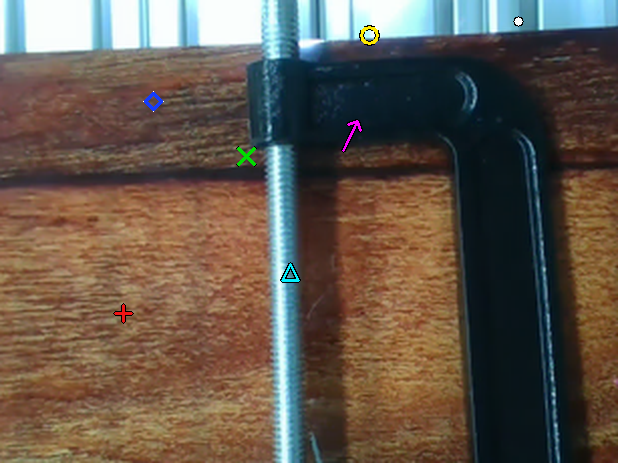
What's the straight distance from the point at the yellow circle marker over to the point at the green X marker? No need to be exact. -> 0.08 meters.
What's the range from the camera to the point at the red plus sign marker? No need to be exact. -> 0.43 meters.
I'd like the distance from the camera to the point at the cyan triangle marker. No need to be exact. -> 0.41 meters.
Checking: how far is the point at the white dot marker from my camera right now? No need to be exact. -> 0.43 meters.
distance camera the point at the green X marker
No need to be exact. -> 0.43 meters.
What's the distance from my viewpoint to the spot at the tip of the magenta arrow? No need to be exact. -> 0.42 meters.
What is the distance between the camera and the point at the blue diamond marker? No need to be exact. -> 0.43 meters.
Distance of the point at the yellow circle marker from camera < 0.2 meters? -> No.
